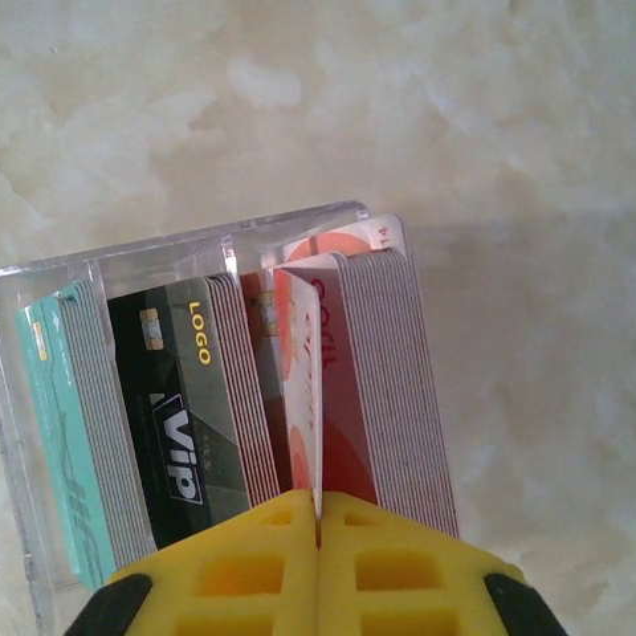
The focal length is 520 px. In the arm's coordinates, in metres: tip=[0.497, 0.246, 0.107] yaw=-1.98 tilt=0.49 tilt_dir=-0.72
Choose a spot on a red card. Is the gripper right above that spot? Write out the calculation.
Red card: pixel (349, 398)
Going straight down, the gripper lands at: (294, 476)
Error right in the picture: about 0.010 m
Error up in the picture: about 0.020 m
Picture right, in the arm's axes = (cos(yaw), sin(yaw)) = (cos(-1.98), sin(-1.98)) = (-0.398, -0.917)
Picture up, in the arm's axes = (-sin(yaw), cos(yaw)) = (0.917, -0.398)
Move = error right * picture right + error up * picture up = 0.010 * (-0.398, -0.917) + 0.020 * (0.917, -0.398) = (0.014, -0.017) m
Goal = tip + move = (0.497, 0.246) + (0.014, -0.017) = (0.511, 0.229) m
Length of the move = sqrt(0.014^2 + (-0.017)^2) = 0.022 m
Lined up (within 0.02 m)? 0.022 >= 0.02, so no
